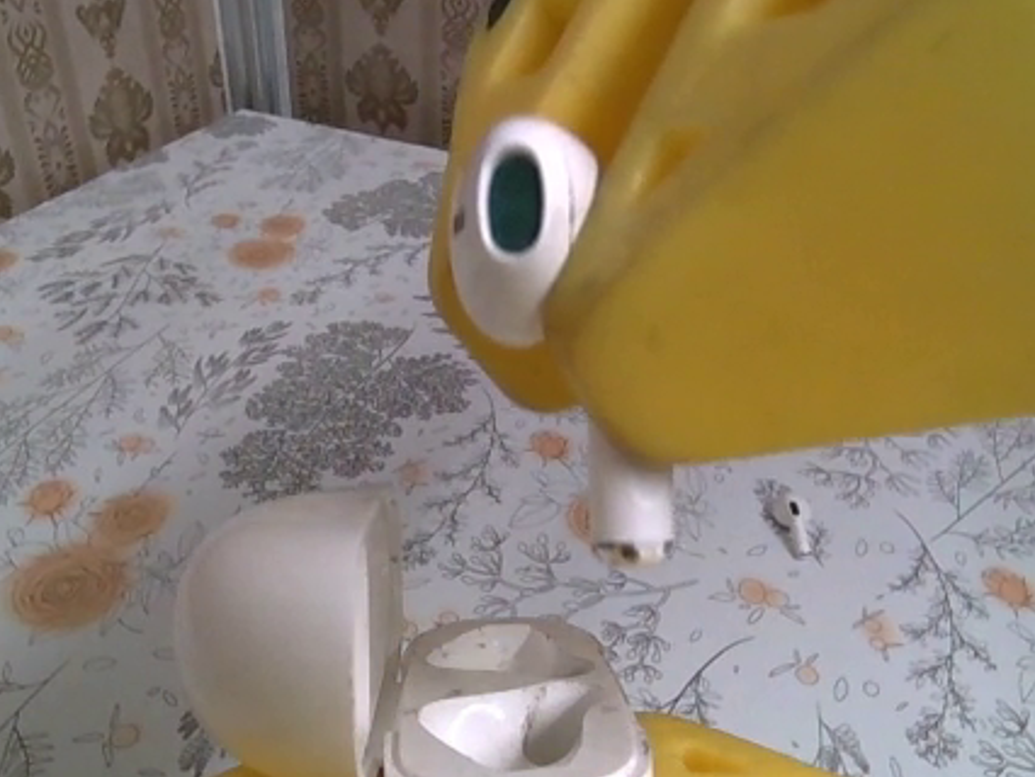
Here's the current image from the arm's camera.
Input: If the box drawn around the earbud near 530,180 is expanded until it covers the lid too, which vertical edge of the box stays where it was, the left or right one?
Output: right
Input: From the camera's view, which of the two is not the rightmost: the lid or the earbud near 530,180?
Output: the lid
